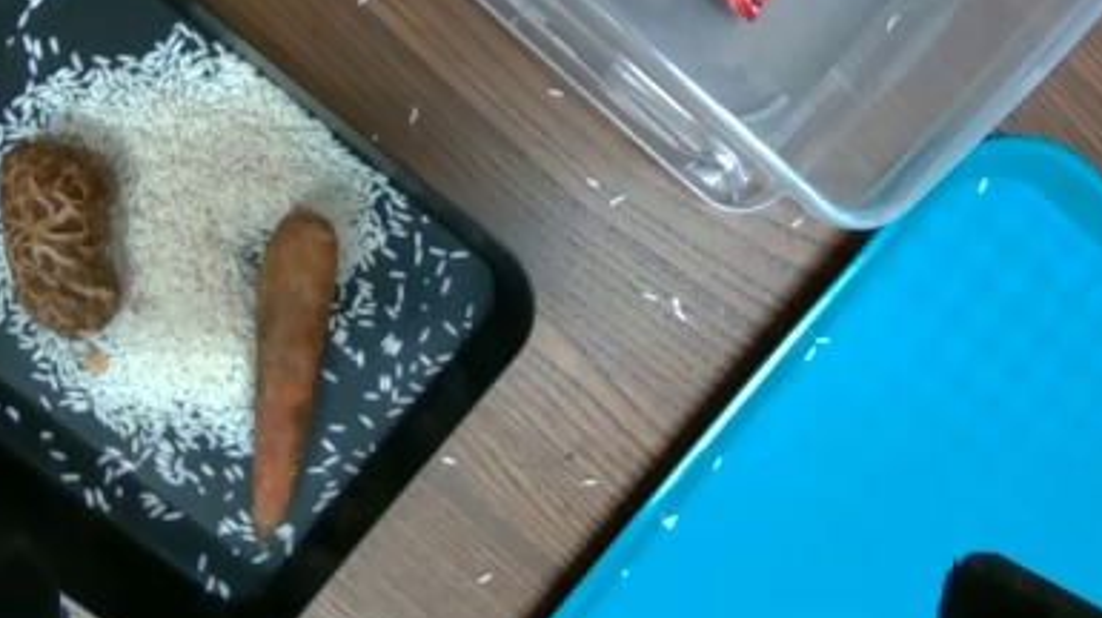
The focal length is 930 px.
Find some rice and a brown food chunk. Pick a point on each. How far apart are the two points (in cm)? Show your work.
Rice: pixel (218, 155), depth ≈ 33.4 cm
Brown food chunk: pixel (52, 175), depth ≈ 30.9 cm
Gap in the image plane ≈ 4.9 cm
Depth gap = 33.4 - 30.9 = 2.5 cm
Straight-line distance = √(gap in the image plane² + depth gap²) = √(4.9² + 2.5²) = 5.5 cm
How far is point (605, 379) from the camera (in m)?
0.362
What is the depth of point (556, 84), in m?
0.346
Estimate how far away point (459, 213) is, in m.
0.346
